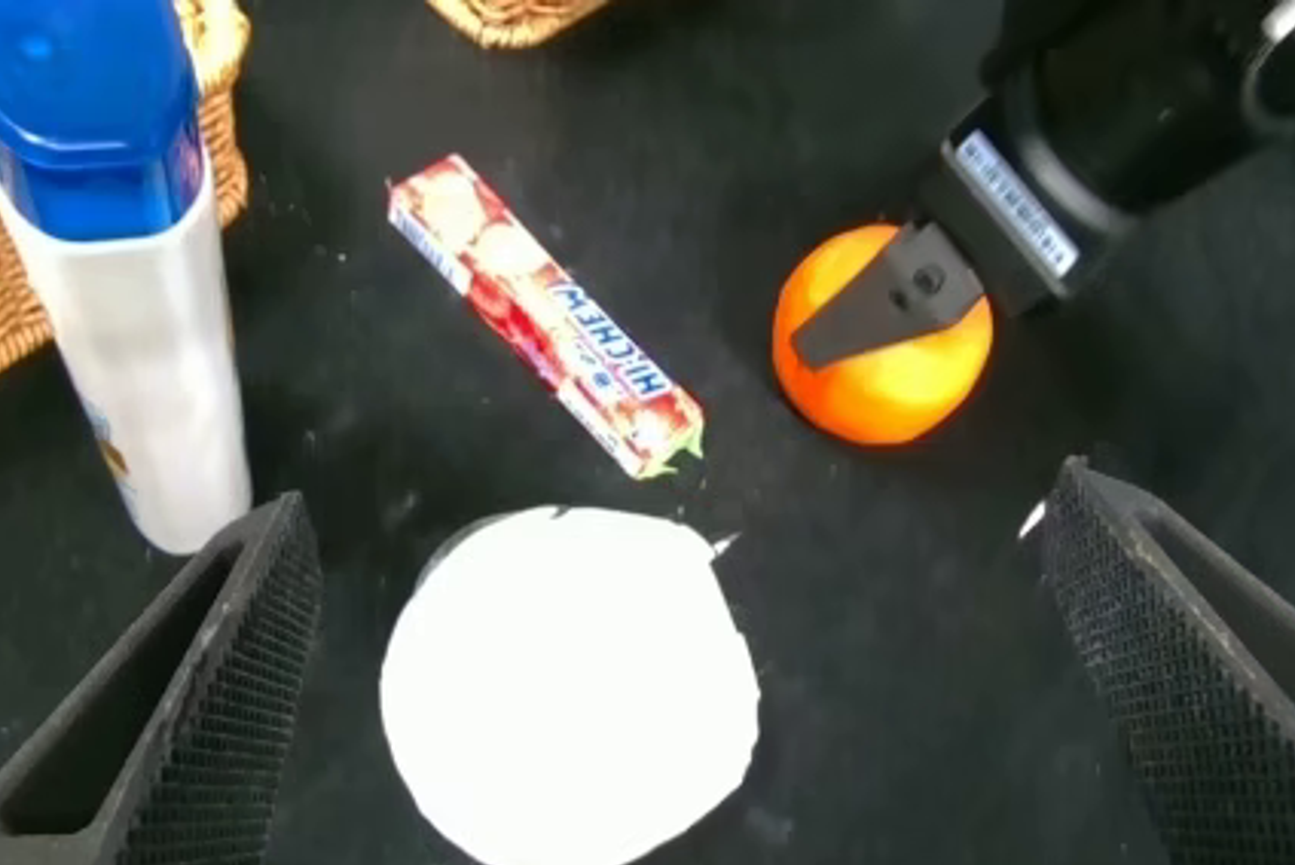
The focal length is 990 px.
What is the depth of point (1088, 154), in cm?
23.5
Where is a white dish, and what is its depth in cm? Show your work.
Pixel: (569, 689)
Endpoints: (389, 750), (740, 633)
Apparent size = √((740 - 389)² + (750 - 633)²) = 370 px
Actual size ≈ 10.3 cm
Depth = focal length · actual size / apparent size = 990 · 10.3 / 370 = 27.6 cm
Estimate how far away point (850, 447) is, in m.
0.36
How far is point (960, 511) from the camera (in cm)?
36.4
